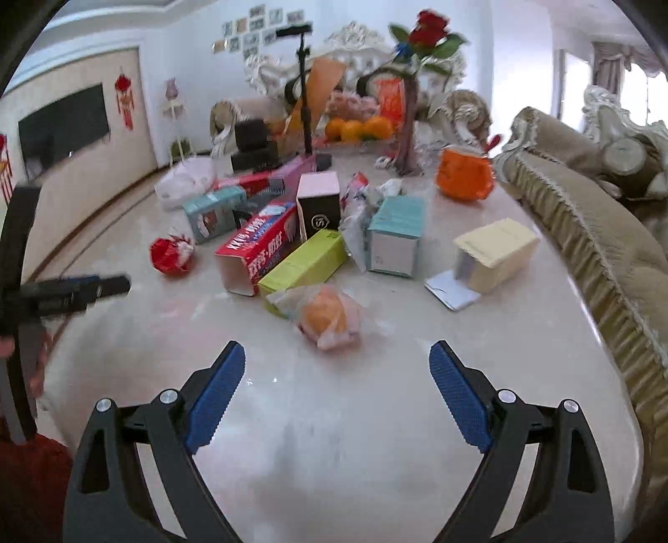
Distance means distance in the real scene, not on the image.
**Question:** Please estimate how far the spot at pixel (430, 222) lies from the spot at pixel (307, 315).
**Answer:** Approx. 9.0 inches.

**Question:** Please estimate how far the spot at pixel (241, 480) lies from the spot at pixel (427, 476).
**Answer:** Approx. 4.3 inches.

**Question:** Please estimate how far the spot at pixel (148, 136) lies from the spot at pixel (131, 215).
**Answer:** Approx. 57.6 inches.

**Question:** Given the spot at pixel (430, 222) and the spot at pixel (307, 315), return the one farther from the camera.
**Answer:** The spot at pixel (430, 222).

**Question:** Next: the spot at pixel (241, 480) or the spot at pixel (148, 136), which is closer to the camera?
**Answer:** The spot at pixel (241, 480).

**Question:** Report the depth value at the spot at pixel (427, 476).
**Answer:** Approx. 4.2 inches.

